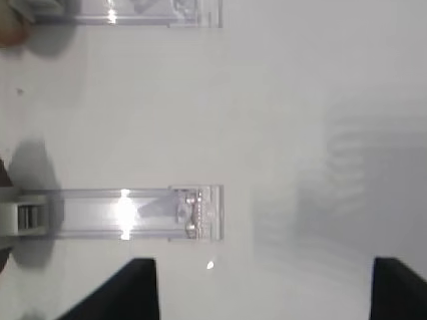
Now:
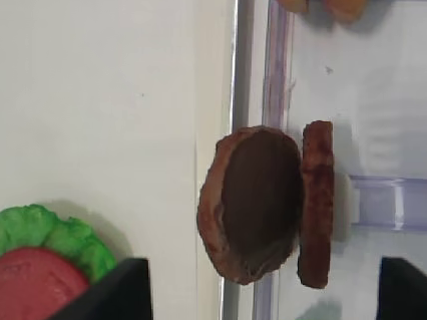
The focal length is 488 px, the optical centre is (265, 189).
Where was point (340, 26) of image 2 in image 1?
[28, 50]
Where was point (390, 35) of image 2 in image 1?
[74, 58]
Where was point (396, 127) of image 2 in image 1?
[86, 142]
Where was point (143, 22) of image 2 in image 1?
out of view
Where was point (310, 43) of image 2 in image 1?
[0, 67]
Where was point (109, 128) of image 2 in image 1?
out of view
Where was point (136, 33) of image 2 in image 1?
out of view
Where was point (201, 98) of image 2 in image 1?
out of view
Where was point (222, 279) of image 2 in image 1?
out of view
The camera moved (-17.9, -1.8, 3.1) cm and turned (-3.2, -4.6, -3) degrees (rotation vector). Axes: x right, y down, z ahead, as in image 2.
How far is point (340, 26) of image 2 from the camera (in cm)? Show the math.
In image 1: (28, 50)
Lens distortion: small
With the camera's turn undone = (28, 50) rotated by (3.2, 4.6, 3) degrees = (79, 14)
Parallax in x = 79 − 340 = -261 px
Pixels from centre = 79 − 265 = -186 px
Depth = (focal length × move right − pixels from centre × move ahead) / parallax = (488 × (-17.9) − (-186) × 3.1) / (-261) = (-8735.2 − (-576.6)) / (-261) = -8158.6 / (-261) = 31.3 cm
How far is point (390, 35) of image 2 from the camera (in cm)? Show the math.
In image 1: (74, 58)
Lens distortion: small
With the camera's turn undone = (74, 58) rotated by (3.2, 4.6, 3) degrees = (123, 24)
Parallax in x = 123 − 390 = -267 px
Pixels from centre = 123 − 265 = -142 px
Depth = (focal length × move right − pixels from centre × move ahead) / parallax = (488 × (-17.9) − (-142) × 3.1) / (-267) = (-8735.2 − (-440.2)) / (-267) = -8295 / (-267) = 31.1 cm
